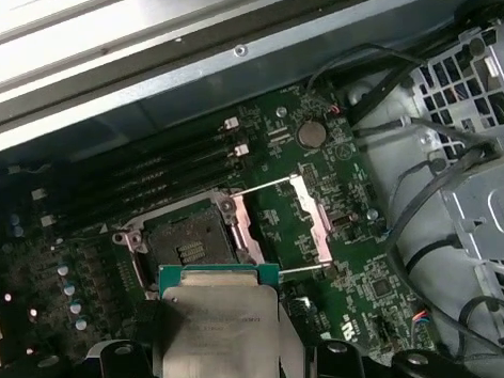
(1) Suppose a hand passes sideways just in front of the lens, blocking the coin battery near (312, 134) later than the chip near (219, 337). From which side, left or right, did it enter?
Solution: Left.
(2) If the gripper drifted off the coin battery near (312, 134) and ended up over the chip near (219, 337), which way did it drift, right or left?
Solution: Left.
(3) Starting a slow downward pan at the top of the picture, which would a viewer see before the other: the coin battery near (312, 134) or the chip near (219, 337)?
Solution: The coin battery.
(4) Suppose someone insists the coin battery near (312, 134) is not closer to the camera than the chip near (219, 337). Are they wrong or right?
Solution: Right.
